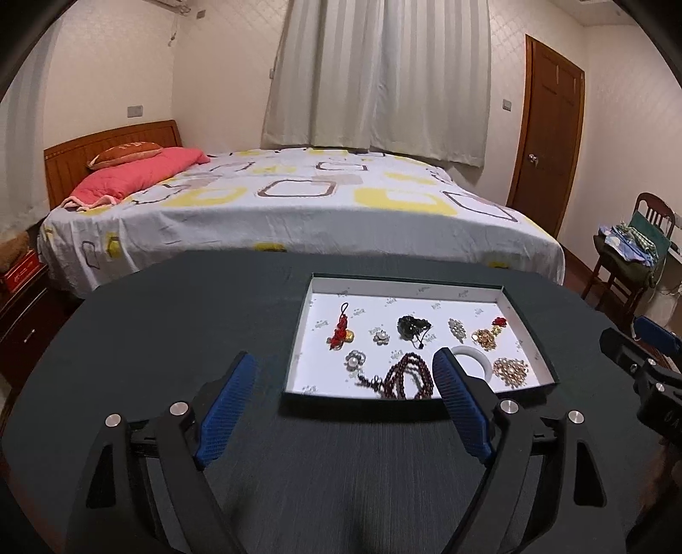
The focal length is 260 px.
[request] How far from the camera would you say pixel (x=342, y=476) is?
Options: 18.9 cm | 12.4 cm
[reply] 18.9 cm
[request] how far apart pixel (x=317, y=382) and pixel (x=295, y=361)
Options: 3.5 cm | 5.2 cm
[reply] 3.5 cm
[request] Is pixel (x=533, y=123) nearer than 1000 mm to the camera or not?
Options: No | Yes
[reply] No
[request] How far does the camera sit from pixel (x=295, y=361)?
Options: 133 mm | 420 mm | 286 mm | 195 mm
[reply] 286 mm
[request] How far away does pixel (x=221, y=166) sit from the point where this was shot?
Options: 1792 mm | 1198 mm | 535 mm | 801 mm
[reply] 1198 mm
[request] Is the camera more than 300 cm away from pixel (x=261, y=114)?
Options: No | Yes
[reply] No
